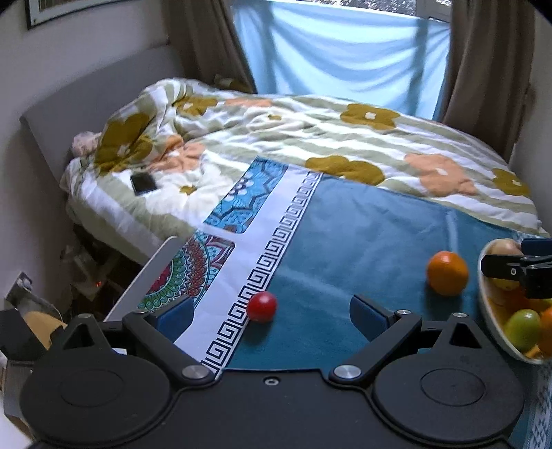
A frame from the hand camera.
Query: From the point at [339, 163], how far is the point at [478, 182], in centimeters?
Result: About 58.2 cm
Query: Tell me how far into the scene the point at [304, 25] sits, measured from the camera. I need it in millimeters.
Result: About 1168 mm
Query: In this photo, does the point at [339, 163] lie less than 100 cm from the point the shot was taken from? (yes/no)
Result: Yes
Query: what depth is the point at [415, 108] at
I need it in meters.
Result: About 1.309 m
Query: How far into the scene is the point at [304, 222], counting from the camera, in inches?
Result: About 14.7 in
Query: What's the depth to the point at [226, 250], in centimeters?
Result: About 34.4 cm
